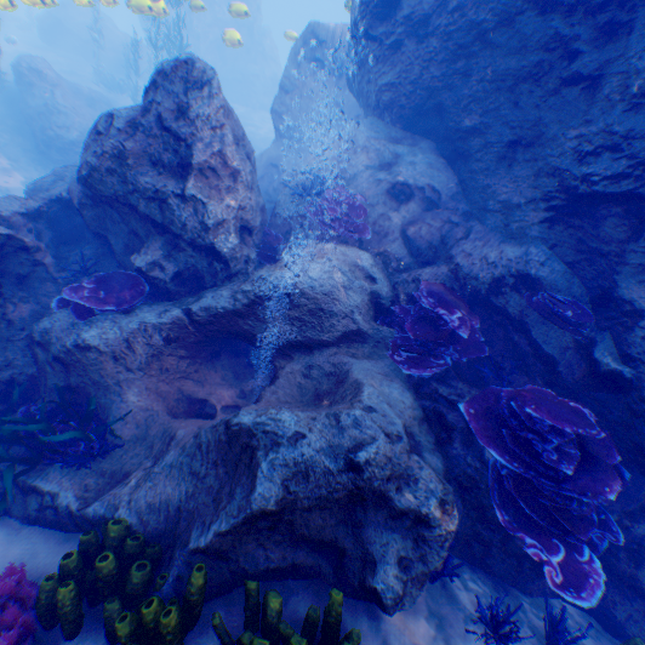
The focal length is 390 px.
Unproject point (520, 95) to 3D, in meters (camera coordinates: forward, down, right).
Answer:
(6.12, -3.64, 3.18)

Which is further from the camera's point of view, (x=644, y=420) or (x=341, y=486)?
(x=644, y=420)

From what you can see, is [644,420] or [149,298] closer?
[644,420]

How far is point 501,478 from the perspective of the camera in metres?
4.66

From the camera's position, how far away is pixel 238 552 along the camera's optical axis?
3742 mm

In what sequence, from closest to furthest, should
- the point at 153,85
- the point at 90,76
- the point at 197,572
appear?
the point at 197,572
the point at 153,85
the point at 90,76

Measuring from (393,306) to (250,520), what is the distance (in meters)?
3.66

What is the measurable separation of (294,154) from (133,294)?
9.09 metres

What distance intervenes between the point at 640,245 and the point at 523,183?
1.97m

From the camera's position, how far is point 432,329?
17.7 ft

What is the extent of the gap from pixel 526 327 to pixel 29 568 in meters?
7.01

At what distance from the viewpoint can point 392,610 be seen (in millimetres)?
3650

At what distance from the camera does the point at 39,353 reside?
19.1 ft

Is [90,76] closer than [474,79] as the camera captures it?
No

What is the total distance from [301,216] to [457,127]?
11.0 ft

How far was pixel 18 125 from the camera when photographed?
1740 cm

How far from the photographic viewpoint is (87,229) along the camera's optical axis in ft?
25.3

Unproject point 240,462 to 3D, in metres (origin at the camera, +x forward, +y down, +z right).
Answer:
(3.96, 1.42, -0.82)

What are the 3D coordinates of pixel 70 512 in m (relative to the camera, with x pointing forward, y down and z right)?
(4.58, 2.20, -2.91)

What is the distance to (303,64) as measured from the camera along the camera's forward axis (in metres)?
12.5

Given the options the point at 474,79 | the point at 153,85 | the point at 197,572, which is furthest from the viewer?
the point at 474,79

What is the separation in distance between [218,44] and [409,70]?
32805 millimetres

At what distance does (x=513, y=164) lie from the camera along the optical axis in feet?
21.2
